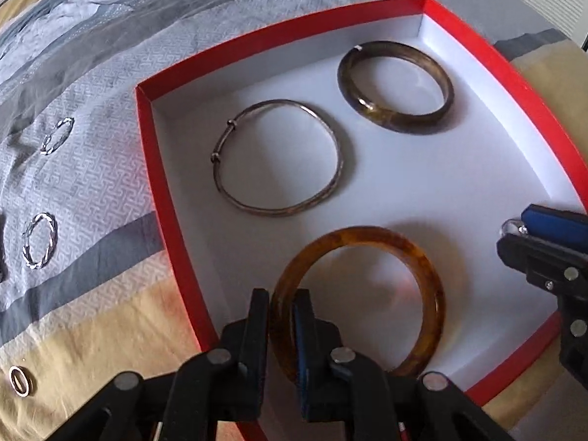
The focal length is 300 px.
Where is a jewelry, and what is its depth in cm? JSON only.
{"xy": [231, 126], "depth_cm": 16.1}
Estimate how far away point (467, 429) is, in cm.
4.7
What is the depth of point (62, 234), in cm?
15.3
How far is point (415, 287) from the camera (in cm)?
12.3
